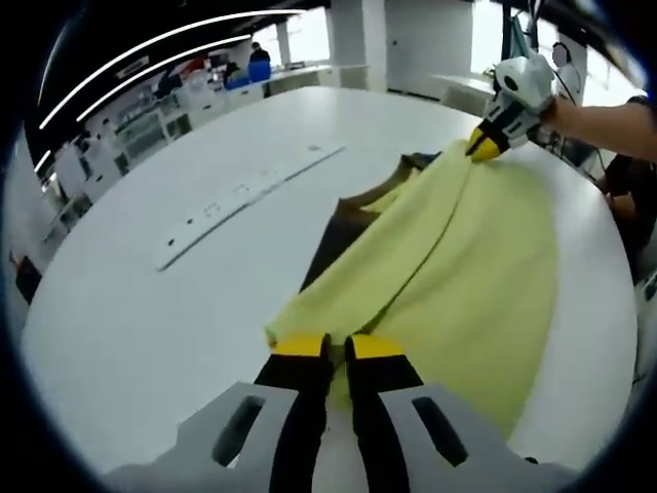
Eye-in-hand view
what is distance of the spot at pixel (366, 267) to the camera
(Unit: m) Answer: I'd say 0.152 metres.
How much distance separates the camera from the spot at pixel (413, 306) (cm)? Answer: The camera is 13.2 centimetres from the spot at pixel (413, 306).
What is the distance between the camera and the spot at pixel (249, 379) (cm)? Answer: That's 11.1 centimetres.
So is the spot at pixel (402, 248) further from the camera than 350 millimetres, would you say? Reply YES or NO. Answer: NO
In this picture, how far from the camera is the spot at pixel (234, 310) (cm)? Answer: I'd estimate 14.4 centimetres.
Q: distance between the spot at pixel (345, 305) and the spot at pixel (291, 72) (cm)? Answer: Roughly 311.7 centimetres in a straight line.
